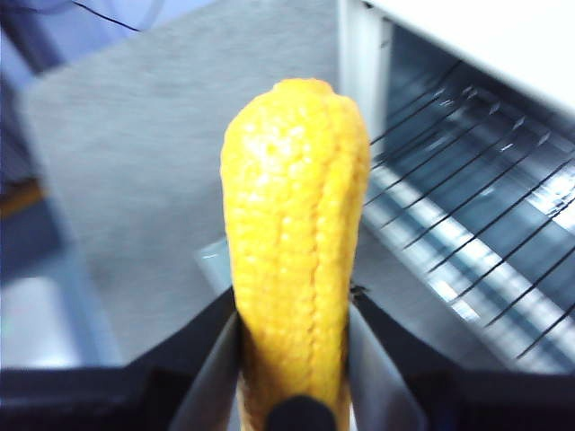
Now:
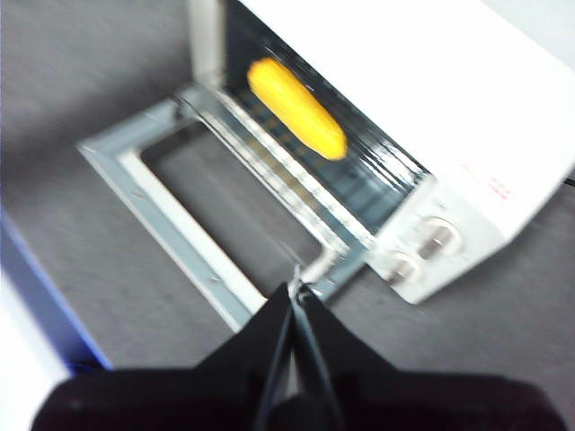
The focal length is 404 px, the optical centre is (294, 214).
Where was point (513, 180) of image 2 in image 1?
out of view
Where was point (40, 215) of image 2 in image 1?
[153, 335]
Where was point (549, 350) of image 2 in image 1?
out of view
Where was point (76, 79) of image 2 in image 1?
[200, 163]
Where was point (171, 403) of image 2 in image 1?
on the gripper
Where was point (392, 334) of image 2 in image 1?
out of view
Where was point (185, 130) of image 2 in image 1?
hidden
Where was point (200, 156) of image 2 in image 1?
hidden
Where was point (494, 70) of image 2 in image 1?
out of view
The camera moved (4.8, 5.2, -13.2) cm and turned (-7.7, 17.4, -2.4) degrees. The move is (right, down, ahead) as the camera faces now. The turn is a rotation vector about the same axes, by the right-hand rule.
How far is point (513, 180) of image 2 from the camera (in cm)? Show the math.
Match in image 1: out of view, so can't triangulate
Depth ≈ 30.3 cm
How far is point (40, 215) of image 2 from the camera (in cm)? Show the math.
Match in image 1: (153, 335)
Lens distortion: small
Corrected for the turn = (153, 335) rotated by (7.7, -17.4, 2.4) degrees = (-3, 284)
Shift in y = 284 - 215 = 69 px
Pixels from centre = 284 - 214 = 70 px
Depth = (focal length × move down - pixels from centre × move ahead) / shift = (404 × 5.2 - 70 × (-13.2)) / 69 = (2100.8 - (-924)) / 69 = 3024.8 / 69 = 43.8 cm
